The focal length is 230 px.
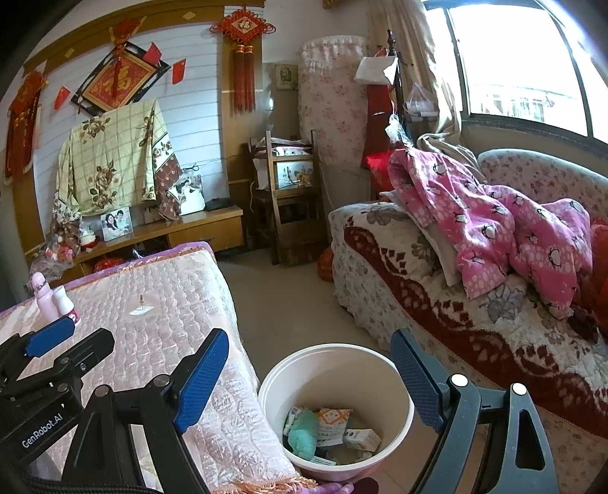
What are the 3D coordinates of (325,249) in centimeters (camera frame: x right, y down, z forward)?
(12.5, -13.2, 148.6)

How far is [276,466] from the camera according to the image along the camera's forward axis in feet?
0.59

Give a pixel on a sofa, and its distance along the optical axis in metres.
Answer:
[475,304], 0.459 metres

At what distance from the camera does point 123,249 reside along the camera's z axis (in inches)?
48.91

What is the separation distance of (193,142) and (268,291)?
127.6 centimetres

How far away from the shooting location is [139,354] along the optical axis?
321 millimetres

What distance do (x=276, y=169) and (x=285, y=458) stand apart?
1478 millimetres

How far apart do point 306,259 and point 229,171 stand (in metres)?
0.93

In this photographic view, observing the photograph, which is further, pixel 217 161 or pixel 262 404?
pixel 217 161

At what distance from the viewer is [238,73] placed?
1.29 metres

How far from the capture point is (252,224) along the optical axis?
1830mm

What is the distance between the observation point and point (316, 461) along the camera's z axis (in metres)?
0.36

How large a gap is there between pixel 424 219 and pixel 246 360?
576mm

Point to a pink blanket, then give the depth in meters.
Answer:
[494, 224], 0.475 meters

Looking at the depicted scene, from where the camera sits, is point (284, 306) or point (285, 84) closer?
point (284, 306)

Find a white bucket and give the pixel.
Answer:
(399, 384)

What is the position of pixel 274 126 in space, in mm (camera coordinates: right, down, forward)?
(-262, -1175, 1649)

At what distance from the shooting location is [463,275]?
0.48m

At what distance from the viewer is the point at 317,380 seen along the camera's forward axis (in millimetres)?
478

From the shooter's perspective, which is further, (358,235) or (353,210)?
(353,210)
